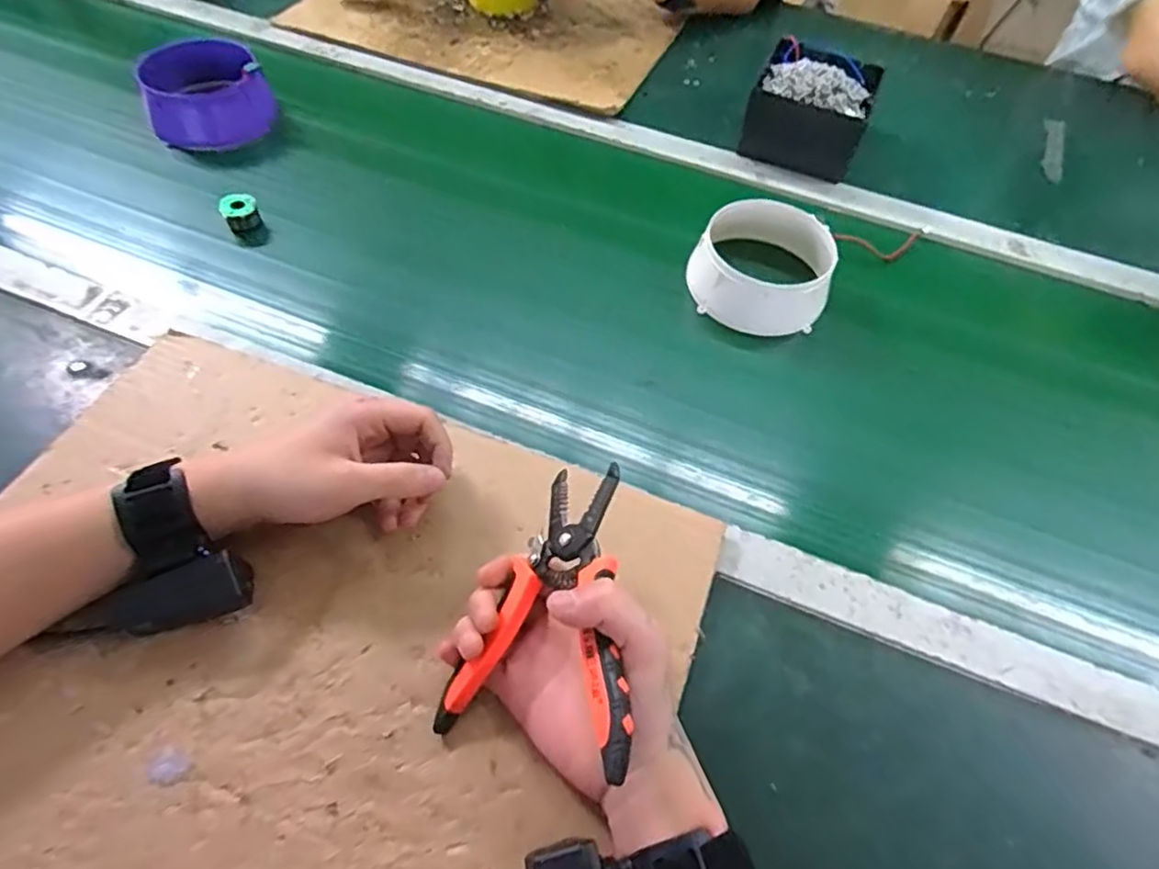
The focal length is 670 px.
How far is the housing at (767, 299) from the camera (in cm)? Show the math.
Edge pixels: (686, 265), (836, 265)
Actual size ≈ 13.5 cm
Apparent size = 836 − 686 = 150 px
Distance from the camera = focal length × actual size / apparent size = 670 × 13.5 / 150 = 60.3 cm
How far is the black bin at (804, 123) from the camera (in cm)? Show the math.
Edge pixels: (829, 51), (788, 170)
Actual size ≈ 13.5 cm
Apparent size = √((829 − 788)² + (170 − 51)²) = 126 px
Distance from the camera = focal length × actual size / apparent size = 670 × 13.5 / 126 = 71.8 cm
